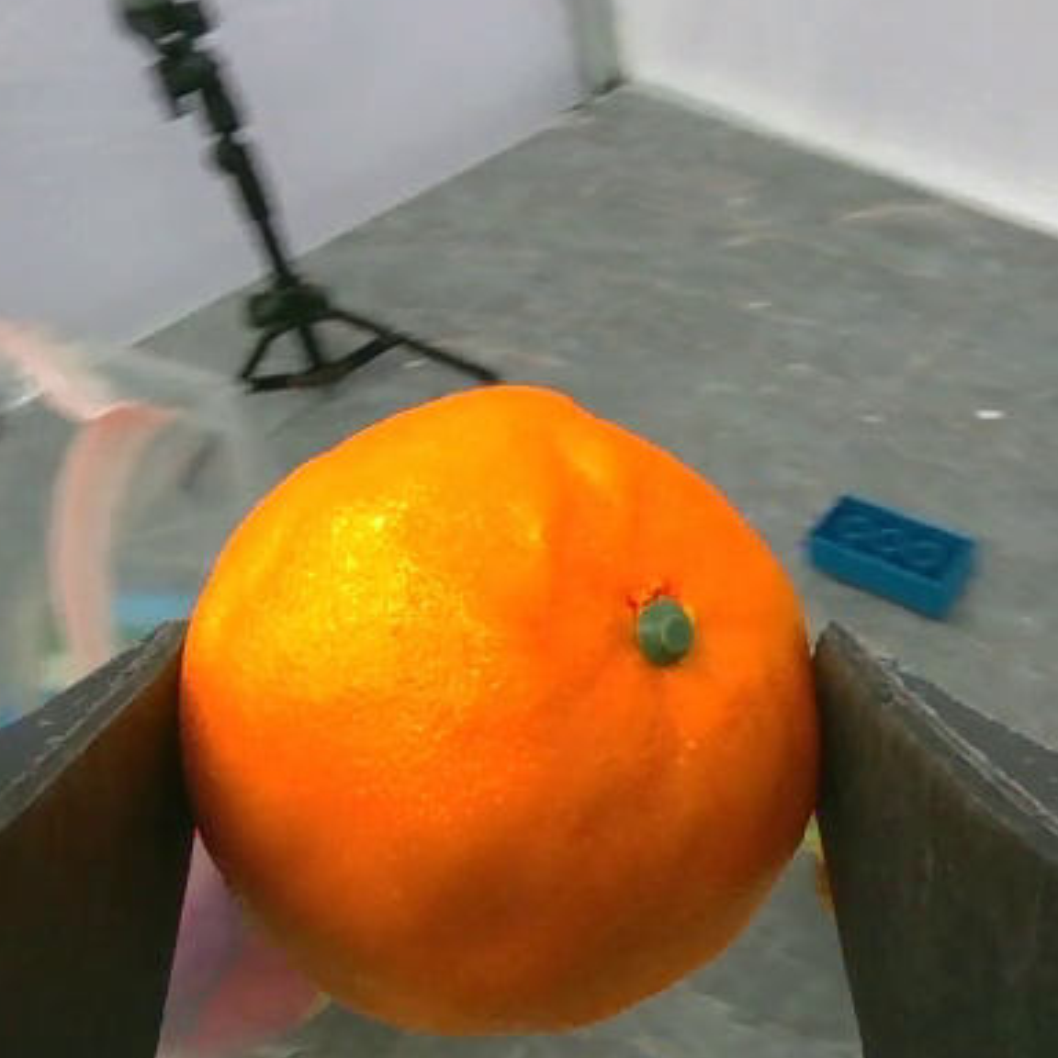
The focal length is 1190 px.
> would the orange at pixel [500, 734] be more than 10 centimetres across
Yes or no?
no
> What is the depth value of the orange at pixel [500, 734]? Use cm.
roughly 11.2 centimetres
